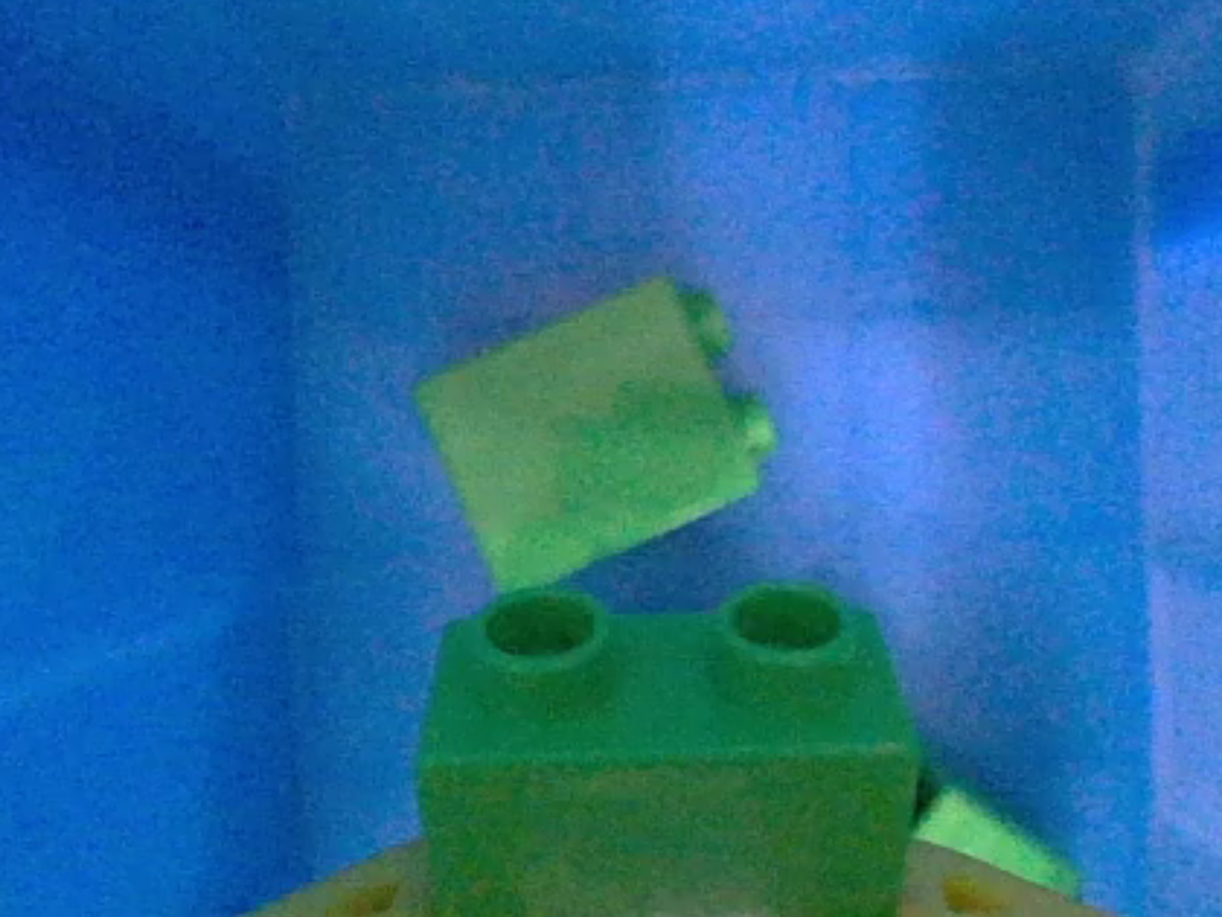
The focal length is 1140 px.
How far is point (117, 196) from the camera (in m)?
0.127
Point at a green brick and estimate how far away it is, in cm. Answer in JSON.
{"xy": [667, 796], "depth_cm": 7.0}
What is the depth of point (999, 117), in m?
0.166
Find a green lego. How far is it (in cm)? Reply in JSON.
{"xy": [589, 438], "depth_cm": 15.2}
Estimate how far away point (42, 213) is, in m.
0.114
